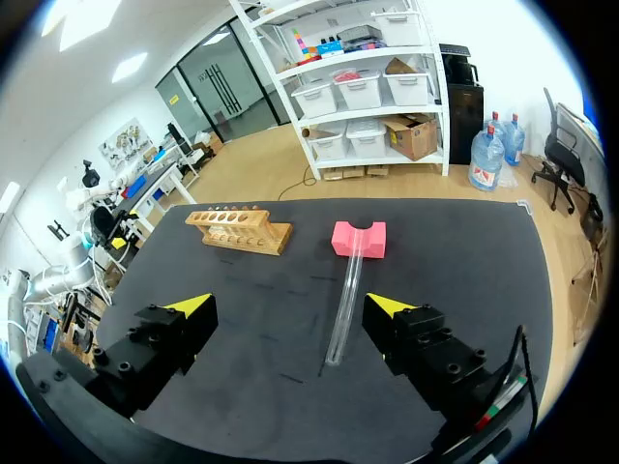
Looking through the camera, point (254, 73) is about 2715 mm away.
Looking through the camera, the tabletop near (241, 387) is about 226 mm away.
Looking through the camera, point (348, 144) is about 1597 mm away.
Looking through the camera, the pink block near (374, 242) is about 278 mm away.
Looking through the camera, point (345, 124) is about 1563 mm away.
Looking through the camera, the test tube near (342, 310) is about 259 mm away.
